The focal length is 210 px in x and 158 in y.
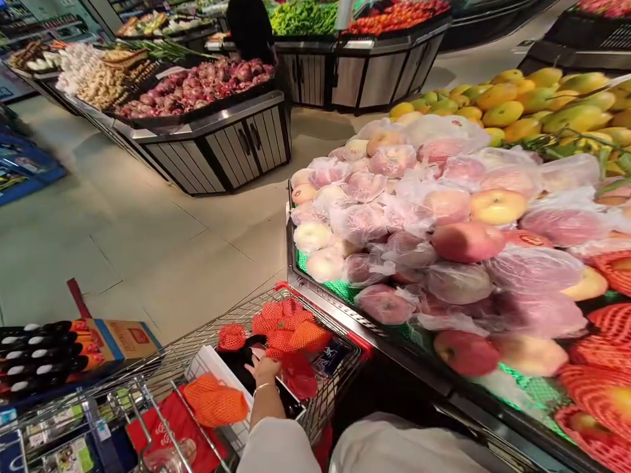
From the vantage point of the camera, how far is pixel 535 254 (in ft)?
1.071

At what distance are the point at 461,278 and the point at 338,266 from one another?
0.621ft

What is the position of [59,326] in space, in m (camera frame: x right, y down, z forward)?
(-1.176, 0.553, 0.765)

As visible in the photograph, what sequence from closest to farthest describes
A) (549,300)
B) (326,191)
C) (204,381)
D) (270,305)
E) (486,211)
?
(549,300), (486,211), (326,191), (204,381), (270,305)

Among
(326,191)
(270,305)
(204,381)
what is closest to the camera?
(326,191)

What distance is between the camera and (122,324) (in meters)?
1.014

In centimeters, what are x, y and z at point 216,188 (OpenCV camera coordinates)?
(-90.7, -58.9, 178.8)

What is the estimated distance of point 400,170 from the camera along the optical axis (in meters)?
0.486

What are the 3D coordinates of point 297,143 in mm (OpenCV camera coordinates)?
(-212, -1323, 2253)

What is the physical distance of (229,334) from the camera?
62.2 cm

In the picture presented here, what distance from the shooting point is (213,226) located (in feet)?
5.742

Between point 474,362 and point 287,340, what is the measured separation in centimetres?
58.0

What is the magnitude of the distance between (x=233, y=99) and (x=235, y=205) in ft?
3.264

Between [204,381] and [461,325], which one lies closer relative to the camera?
[461,325]

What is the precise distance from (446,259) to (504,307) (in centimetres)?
13.0

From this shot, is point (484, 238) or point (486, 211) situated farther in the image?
point (486, 211)

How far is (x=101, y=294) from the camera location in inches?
54.67

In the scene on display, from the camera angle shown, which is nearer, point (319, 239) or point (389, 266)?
point (389, 266)

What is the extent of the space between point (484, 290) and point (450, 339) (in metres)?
0.116

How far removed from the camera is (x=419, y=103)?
0.862 metres

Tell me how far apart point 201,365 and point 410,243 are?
738 mm

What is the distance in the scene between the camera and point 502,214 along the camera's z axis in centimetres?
38.8

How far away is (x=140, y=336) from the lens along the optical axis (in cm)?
106.9
